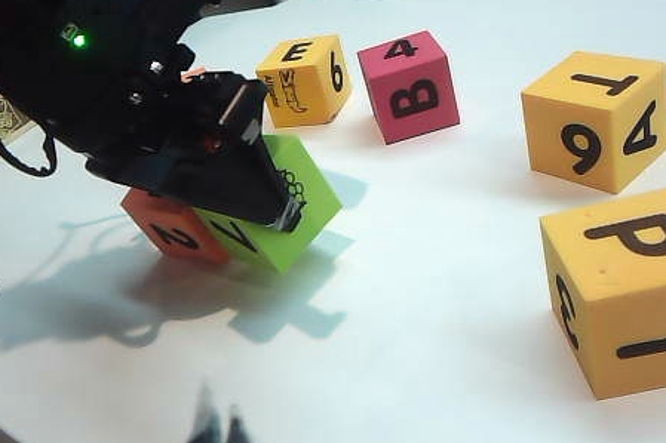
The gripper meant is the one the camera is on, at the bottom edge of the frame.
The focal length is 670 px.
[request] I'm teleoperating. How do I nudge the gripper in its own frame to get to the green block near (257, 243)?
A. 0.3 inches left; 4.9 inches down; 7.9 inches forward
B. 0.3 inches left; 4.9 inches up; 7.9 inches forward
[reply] A. 0.3 inches left; 4.9 inches down; 7.9 inches forward
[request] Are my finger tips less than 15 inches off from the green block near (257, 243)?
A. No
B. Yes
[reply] B. Yes
